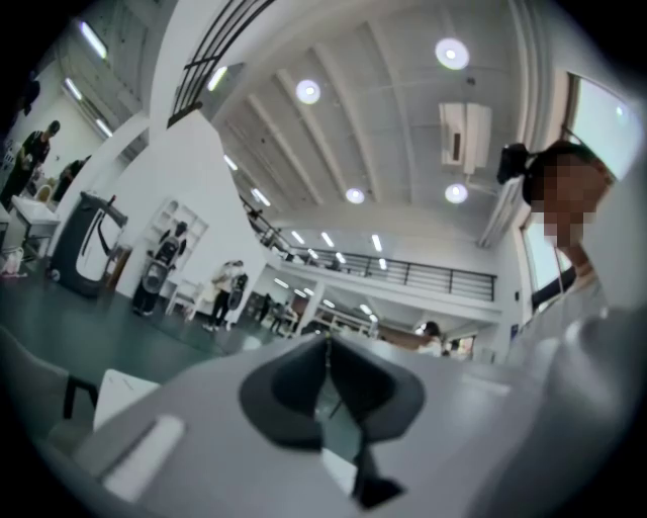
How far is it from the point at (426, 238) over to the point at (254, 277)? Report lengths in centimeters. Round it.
542 centimeters
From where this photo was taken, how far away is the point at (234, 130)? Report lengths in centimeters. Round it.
451 centimeters
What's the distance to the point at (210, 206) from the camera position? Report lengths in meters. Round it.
2.72 meters
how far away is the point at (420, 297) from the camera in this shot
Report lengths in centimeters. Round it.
353 centimeters
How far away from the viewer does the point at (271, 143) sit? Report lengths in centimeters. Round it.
506 centimeters
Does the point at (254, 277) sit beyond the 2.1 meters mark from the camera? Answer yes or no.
Yes
